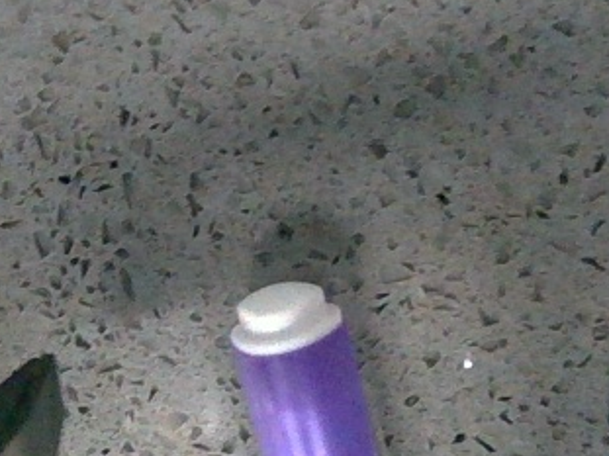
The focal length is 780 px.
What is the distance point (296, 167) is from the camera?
10.4 cm

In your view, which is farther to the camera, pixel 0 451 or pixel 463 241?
pixel 463 241

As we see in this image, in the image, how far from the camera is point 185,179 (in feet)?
0.35

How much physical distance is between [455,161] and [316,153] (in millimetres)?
18

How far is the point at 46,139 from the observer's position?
107 mm

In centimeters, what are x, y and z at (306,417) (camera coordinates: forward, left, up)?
(9.9, 0.0, -2.4)

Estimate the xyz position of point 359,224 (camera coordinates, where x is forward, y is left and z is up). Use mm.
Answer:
(104, -7, 1)

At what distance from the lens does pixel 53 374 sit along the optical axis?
9.4cm

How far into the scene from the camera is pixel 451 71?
0.10m

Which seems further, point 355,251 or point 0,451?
point 355,251

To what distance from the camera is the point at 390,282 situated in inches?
4.15

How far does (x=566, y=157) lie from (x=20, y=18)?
0.244 feet

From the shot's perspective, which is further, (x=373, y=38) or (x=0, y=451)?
(x=373, y=38)

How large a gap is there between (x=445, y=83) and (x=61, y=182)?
2.12 inches

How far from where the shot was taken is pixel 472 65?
0.324 feet

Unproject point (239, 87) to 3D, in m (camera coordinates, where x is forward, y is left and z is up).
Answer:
(0.103, 0.009, 0.019)

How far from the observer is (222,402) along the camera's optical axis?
112mm

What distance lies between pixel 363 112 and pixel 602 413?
51 millimetres

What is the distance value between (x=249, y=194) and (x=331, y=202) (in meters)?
0.01

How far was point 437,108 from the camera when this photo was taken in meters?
0.10
